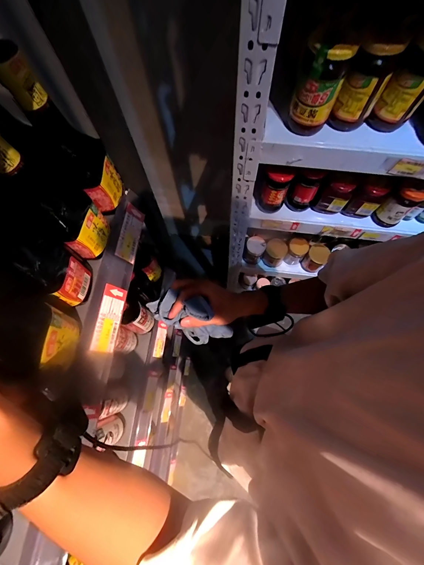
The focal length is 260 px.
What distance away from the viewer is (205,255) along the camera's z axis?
1.579 metres

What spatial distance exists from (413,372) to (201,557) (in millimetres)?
228

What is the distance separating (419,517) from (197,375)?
131.8 centimetres

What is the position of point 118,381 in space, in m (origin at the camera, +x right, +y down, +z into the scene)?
(-0.221, 0.233, 0.609)

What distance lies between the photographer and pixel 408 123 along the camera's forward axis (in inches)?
17.50

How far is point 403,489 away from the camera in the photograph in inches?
6.75

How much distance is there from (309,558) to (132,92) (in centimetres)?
104.5

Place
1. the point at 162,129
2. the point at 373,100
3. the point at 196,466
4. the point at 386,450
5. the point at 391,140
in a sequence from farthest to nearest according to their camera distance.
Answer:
the point at 196,466 > the point at 162,129 > the point at 391,140 > the point at 373,100 > the point at 386,450

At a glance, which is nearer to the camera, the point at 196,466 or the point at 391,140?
the point at 391,140

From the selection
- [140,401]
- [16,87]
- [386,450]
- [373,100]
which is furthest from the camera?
[140,401]

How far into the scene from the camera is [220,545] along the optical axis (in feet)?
0.685

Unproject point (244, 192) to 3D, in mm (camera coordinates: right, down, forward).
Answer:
(72, -201, 576)

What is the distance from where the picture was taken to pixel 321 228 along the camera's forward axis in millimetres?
672

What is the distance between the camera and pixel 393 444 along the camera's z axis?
7.79 inches

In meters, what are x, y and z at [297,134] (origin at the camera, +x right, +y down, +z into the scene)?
(0.148, -0.256, 0.447)

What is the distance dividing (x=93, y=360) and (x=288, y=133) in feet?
1.596

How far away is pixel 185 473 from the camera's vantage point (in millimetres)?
1268

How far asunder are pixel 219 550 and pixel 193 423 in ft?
4.164

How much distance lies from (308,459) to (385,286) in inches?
7.85

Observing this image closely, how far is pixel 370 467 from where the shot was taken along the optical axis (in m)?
0.194

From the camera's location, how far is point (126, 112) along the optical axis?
851 mm

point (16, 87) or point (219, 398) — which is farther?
point (219, 398)

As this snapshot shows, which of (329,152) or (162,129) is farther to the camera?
(162,129)
